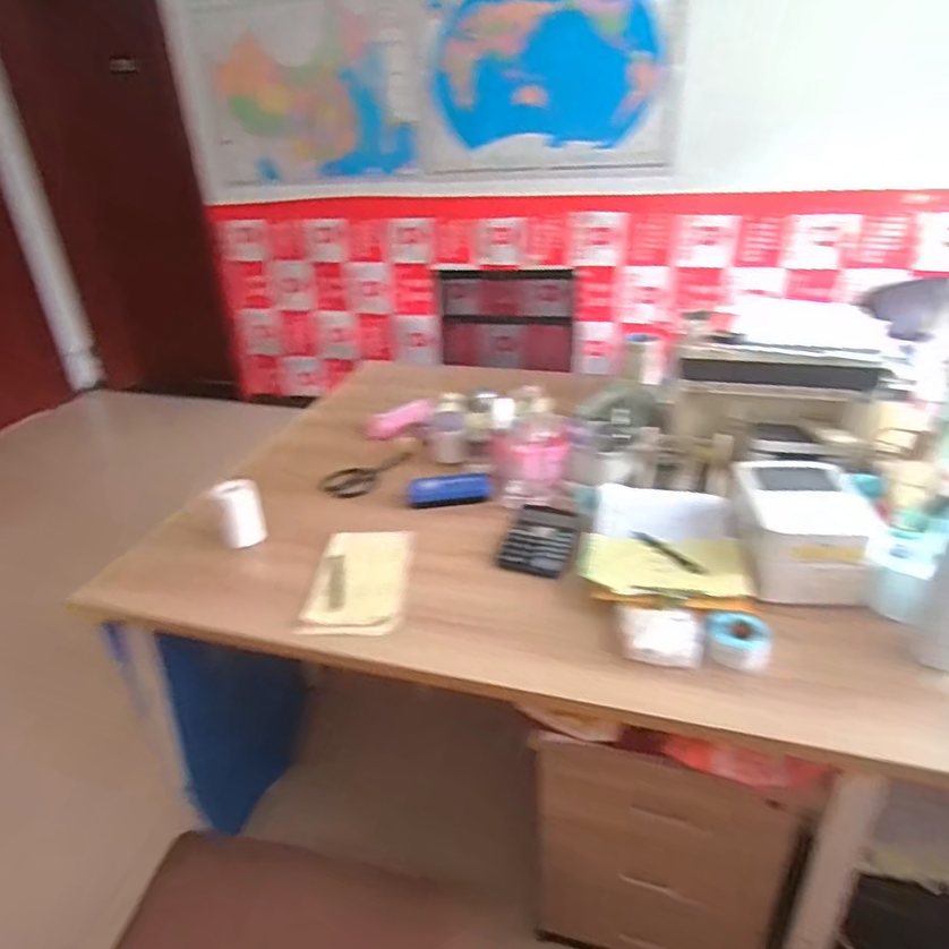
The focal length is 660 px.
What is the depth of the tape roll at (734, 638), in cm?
91.1
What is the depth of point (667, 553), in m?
1.03
